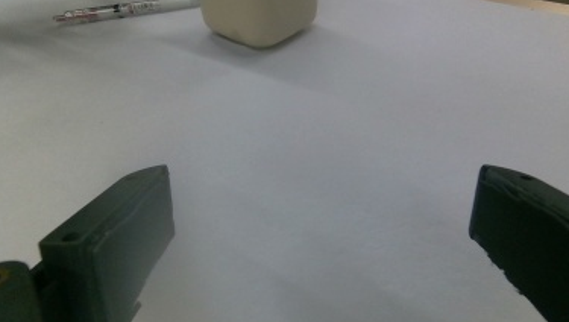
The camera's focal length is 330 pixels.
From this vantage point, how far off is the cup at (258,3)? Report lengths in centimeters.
~23.2 cm
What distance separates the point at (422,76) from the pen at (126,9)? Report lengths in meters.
~0.286 m
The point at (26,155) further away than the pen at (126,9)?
No
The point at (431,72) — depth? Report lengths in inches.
~9.3 in
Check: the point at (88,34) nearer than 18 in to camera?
Yes
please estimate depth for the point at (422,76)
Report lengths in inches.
~9.2 in
